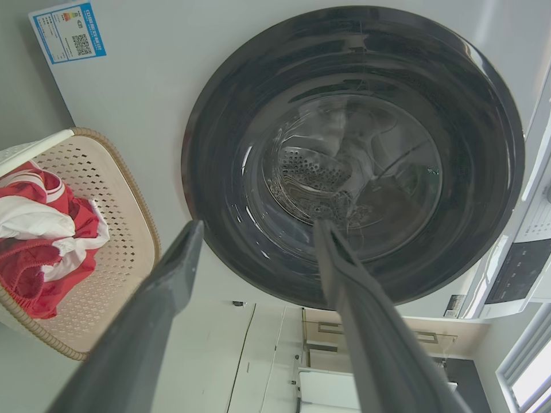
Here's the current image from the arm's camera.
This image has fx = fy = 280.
The direct distance between the surface at (185, 208) and the surface at (181, 19) works out to 30 cm.
The picture puts the surface at (73, 260) at a depth of 43 cm.
The camera sees the surface at (454, 47) at a depth of 32 cm.
The surface at (181, 19) has a depth from the camera of 37 cm.
In this photo, of the surface at (150, 18) and the surface at (185, 208), the more distant one is the surface at (185, 208).
Seen from the camera, of the surface at (456, 19) and the surface at (239, 386) the further one is the surface at (239, 386).
As the crow flies, the surface at (73, 260) to the surface at (239, 386) is 134 cm.
